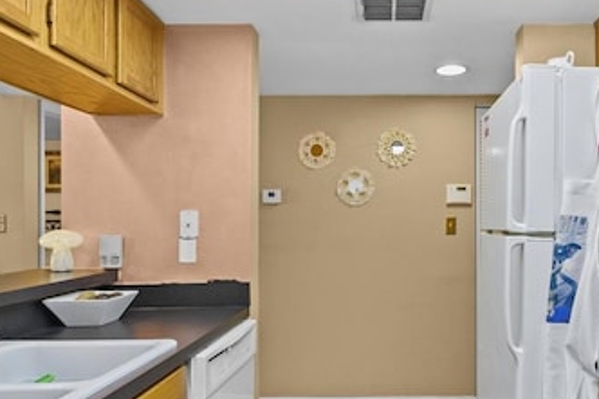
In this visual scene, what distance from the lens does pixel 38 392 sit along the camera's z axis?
1.39m

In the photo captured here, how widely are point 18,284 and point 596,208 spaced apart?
2.06 m

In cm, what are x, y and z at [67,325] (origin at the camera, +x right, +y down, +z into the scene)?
(-85, 48, 223)

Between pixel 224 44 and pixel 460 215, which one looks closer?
pixel 224 44

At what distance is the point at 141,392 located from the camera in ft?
5.08

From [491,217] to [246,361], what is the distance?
3.93 ft

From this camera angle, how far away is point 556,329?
151cm

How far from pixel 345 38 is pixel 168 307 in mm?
1513

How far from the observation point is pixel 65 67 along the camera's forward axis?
77.2 inches

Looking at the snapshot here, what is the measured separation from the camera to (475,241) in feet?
12.1

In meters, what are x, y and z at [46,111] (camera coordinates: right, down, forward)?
(-1.25, -0.44, 3.07)

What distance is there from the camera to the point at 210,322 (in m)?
2.23

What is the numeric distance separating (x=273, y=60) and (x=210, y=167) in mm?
856

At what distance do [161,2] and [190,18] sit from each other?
0.60ft

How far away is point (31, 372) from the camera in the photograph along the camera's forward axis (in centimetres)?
190

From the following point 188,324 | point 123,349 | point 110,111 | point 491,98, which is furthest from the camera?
point 491,98

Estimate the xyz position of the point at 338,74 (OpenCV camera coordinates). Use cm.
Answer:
(25, -75, 336)

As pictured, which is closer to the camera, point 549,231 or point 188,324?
point 549,231

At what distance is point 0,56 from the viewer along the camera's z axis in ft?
6.17

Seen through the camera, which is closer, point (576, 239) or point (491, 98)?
point (576, 239)

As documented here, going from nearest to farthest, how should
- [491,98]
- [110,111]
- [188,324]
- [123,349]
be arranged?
1. [123,349]
2. [188,324]
3. [110,111]
4. [491,98]

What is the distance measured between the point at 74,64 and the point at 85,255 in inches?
41.6

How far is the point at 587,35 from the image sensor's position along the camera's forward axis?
2.32 m
